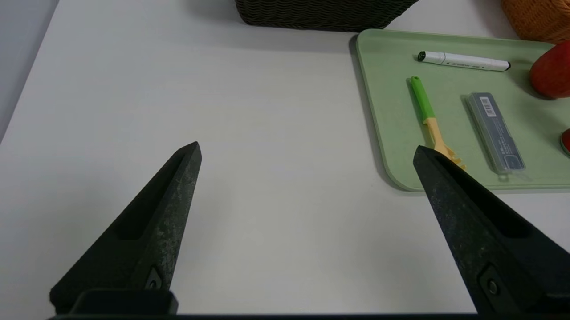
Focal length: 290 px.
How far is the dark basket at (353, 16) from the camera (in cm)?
42.3
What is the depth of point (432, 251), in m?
0.315
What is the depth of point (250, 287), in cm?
27.5
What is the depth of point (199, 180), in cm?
31.4
